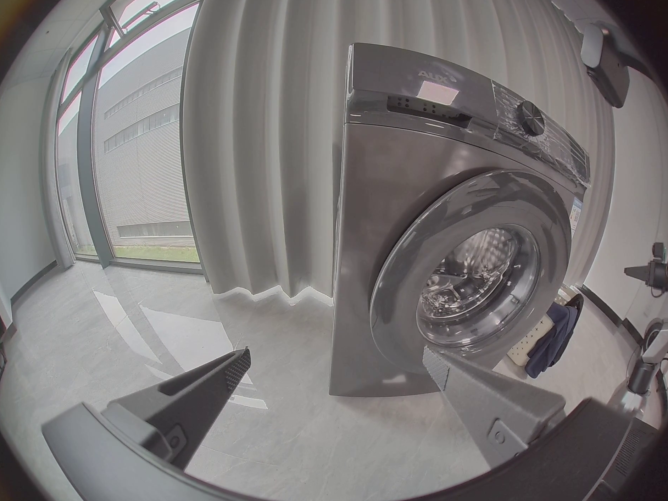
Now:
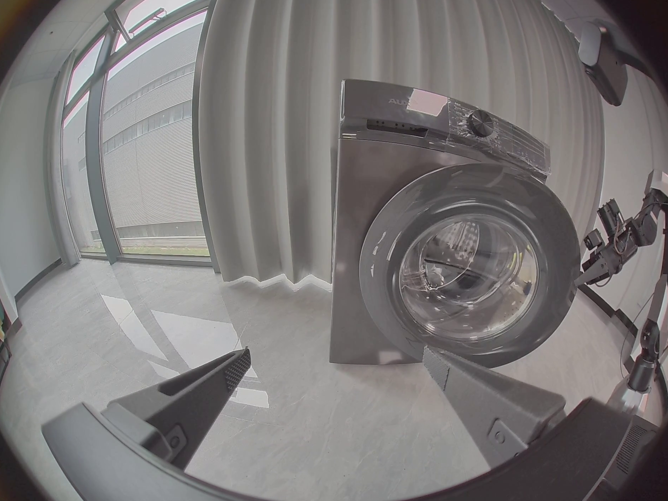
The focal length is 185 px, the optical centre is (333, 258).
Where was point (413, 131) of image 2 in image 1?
[449, 119]
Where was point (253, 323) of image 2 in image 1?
[244, 343]
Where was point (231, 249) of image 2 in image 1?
[222, 259]
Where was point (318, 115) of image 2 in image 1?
[317, 106]
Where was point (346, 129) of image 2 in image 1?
[357, 107]
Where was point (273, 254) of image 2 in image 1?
[267, 264]
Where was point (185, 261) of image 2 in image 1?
[177, 268]
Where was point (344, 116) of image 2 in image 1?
[353, 90]
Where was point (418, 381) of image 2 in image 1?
[428, 413]
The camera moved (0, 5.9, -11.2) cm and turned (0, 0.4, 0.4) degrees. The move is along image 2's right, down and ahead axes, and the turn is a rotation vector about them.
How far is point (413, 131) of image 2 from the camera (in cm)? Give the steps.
Same point in image 1: (449, 119)
Lens distortion: too large to triangulate
Depth ≈ 29.8 cm
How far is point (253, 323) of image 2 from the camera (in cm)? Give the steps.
Same point in image 1: (244, 343)
Lens distortion: too large to triangulate
Depth ≈ 81.6 cm
